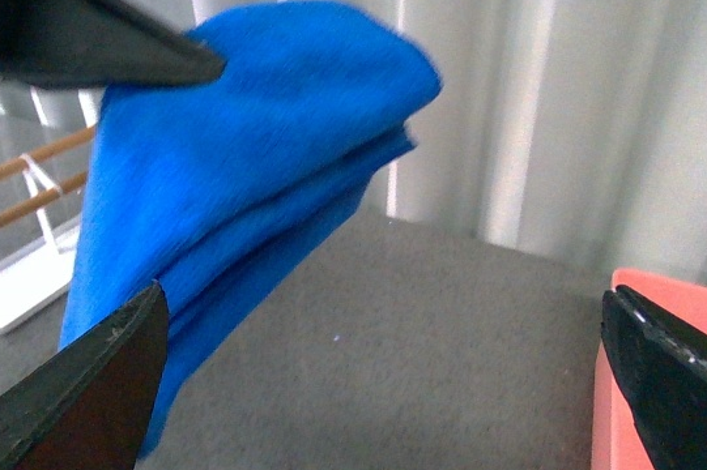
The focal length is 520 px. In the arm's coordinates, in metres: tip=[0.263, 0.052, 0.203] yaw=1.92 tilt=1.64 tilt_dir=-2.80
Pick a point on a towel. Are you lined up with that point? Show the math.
Towel: at (245, 152)
Where the gripper would land if lowered straight down: below the image
Offset right in the image: about -0.039 m
Offset up in the image: about 0.086 m
Image right, in the arm's axes = (cos(yaw), sin(yaw)) = (cos(1.92), sin(1.92)) = (-0.342, 0.940)
Image up, in the arm's axes = (-sin(yaw), cos(yaw)) = (-0.940, -0.342)
Move = offset right * image right + offset up * image up = -0.039 * (-0.342, 0.940) + 0.086 * (-0.940, -0.342) = (-0.068, -0.066) m
New position = tip + move = (0.263, 0.052) + (-0.068, -0.066) = (0.195, -0.014) m
Distance to move = sqrt((-0.068)^2 + (-0.066)^2) = 0.095 m
Lined up (within 0.02 m)? 0.095 >= 0.02, so no
